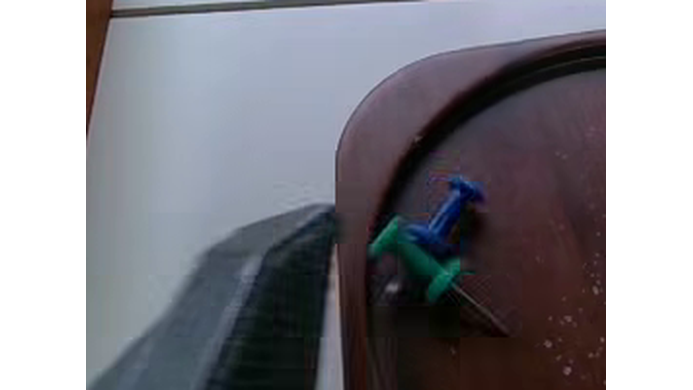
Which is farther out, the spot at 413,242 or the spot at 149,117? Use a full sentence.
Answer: Of the two, the spot at 413,242 and the spot at 149,117, the farther is the spot at 149,117.
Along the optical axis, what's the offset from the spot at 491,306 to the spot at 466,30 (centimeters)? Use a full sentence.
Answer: The distance from the camera to the spot at 466,30 exceeds that to the spot at 491,306 by 3.1 centimetres.
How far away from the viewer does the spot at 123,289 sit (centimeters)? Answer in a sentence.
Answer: The distance from the camera to the spot at 123,289 comes out to 14.8 centimetres.
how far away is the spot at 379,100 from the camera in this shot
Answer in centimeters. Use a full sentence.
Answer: From the viewpoint of this photo, the spot at 379,100 is 15.2 centimetres away.
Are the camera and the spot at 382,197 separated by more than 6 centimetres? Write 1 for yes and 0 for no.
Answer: 1
